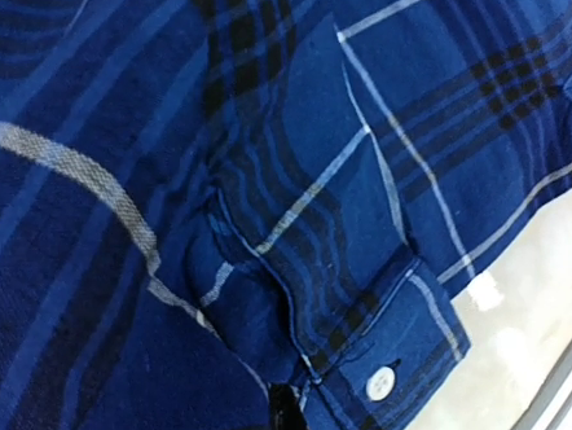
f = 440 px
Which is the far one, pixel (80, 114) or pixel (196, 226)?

pixel (196, 226)

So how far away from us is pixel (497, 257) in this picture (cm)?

18

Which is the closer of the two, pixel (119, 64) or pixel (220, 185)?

pixel (119, 64)

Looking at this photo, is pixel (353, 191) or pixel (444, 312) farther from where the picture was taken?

pixel (444, 312)

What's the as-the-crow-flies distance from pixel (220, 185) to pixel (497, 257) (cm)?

14

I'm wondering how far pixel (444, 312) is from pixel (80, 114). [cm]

14

